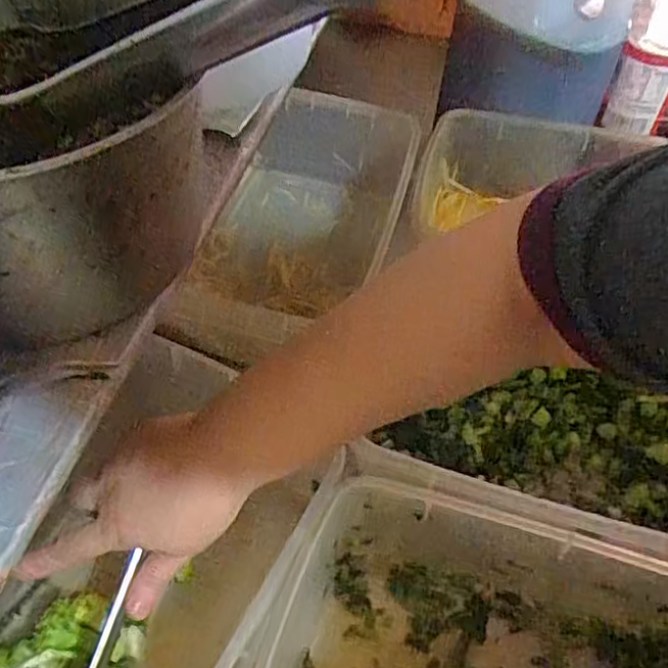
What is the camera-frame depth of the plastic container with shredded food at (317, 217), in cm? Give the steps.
Edges: (365, 103), (262, 307)
True span parallel to the image plane ≈ 25.0 cm
Span in the image = √((365 − 262)² + (307 − 103)²) = 229 px
Focal length ≈ 660 px
Depth = focal length × true span ÷ span in the image = 660 × 25.0 ÷ 229 = 72.1 cm
